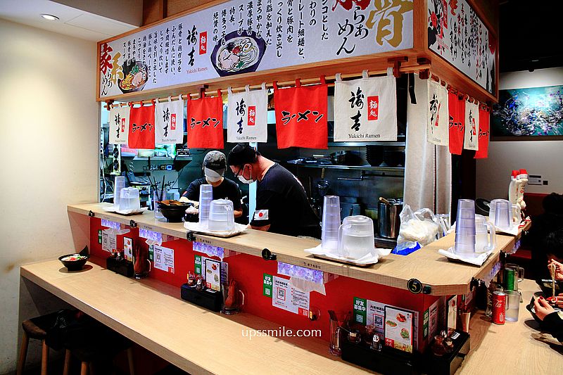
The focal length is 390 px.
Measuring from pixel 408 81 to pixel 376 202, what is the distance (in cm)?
319

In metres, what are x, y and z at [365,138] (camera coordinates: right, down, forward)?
(0.51, -0.30, 2.36)

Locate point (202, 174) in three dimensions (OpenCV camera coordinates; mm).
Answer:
(-1198, -192, 5863)

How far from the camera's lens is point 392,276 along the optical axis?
172cm

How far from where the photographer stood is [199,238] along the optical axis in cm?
258

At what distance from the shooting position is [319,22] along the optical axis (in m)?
2.45

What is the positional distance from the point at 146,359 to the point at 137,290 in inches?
29.0

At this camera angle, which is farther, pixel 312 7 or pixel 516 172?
pixel 516 172

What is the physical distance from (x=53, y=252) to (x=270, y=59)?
295 centimetres

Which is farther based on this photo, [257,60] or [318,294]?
[257,60]

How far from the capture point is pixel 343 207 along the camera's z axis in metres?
5.82

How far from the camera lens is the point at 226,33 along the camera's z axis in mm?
2977

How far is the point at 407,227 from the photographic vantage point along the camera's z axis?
8.57ft

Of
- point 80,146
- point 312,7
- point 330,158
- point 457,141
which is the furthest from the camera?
point 330,158

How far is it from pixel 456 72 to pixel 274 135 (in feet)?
10.8

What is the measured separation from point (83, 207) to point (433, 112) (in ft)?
11.0

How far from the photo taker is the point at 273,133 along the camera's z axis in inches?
229

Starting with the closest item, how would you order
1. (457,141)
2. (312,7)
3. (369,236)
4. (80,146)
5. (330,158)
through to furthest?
(369,236) < (312,7) < (457,141) < (80,146) < (330,158)

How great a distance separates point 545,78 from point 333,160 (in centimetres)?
330

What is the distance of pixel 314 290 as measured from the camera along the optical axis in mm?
2176

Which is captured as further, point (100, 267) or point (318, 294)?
point (100, 267)

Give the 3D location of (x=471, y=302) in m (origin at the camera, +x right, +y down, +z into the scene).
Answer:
(1.29, 0.78, 2.63)

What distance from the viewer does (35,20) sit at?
11.4 feet
